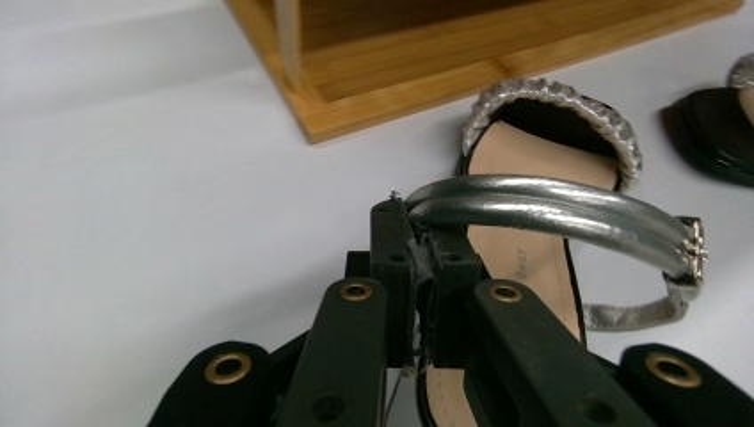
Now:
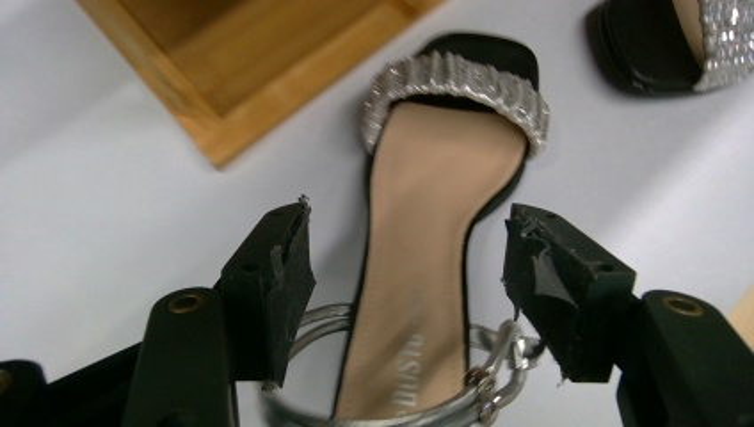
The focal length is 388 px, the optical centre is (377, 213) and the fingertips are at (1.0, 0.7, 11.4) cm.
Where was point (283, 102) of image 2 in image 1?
[385, 104]
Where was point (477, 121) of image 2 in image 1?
[569, 153]
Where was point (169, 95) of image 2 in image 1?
[290, 76]
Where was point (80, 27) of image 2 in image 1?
[226, 25]
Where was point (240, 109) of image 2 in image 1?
[346, 100]
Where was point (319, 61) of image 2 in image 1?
[423, 84]
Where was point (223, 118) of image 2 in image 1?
[328, 103]
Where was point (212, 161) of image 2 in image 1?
[308, 133]
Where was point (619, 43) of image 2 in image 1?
[701, 126]
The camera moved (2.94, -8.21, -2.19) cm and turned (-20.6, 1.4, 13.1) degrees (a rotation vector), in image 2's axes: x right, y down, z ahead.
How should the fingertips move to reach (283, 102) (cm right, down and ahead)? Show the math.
In image 1: (385, 104)
Lens distortion: small
Without the rotation = (385, 104) rotated by (20.6, -1.4, -13.1) degrees = (328, -68)
Shift in y = -68 - 102 = -170 px
Pixels from centre = -68 - 213 = -281 px
Depth = (focal length * move down - pixels from centre * move ahead) / shift = (388 * (-8.21) - (-281) * (-2.19)) / (-170) = (-3185.48 - 615.39) / (-170) = -3800.87 / (-170) = 22.4 cm
Right of the camera = (x - centre x) * depth / focal length = (283 - 377) * 22.4 / 388 = -5.4 cm
Down from the camera = (y - centre y) * depth / focal length = (102 - 213) * 22.4 / 388 = -6.4 cm
Offset = (right, down, depth) - fingertips = (-5.4, -6.4, 22.4) - (1.0, 0.7, 11.4) = (-6.4, -7.1, 11.0) cm
Between the fingers? no
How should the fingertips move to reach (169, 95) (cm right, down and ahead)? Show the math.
In image 1: (290, 76)
Lens distortion: small
Without the rotation = (290, 76) rotated by (20.6, -1.4, -13.1) degrees = (206, -80)
Shift in y = -80 - 95 = -175 px
Pixels from centre = -80 - 213 = -293 px
Depth = (focal length * move down - pixels from centre * move ahead) / shift = (388 * (-8.21) - (-293) * (-2.19)) / (-175) = (-3185.48 - 641.67) / (-175) = -3827.15 / (-175) = 21.9 cm
Right of the camera ≈ -11.8 cm
Down from the camera ≈ -6.8 cm
Offset = (right, down, depth) - fingertips = (-11.8, -6.8, 21.9) - (1.0, 0.7, 11.4) = (-12.8, -7.5, 10.5) cm
Between the fingers? no
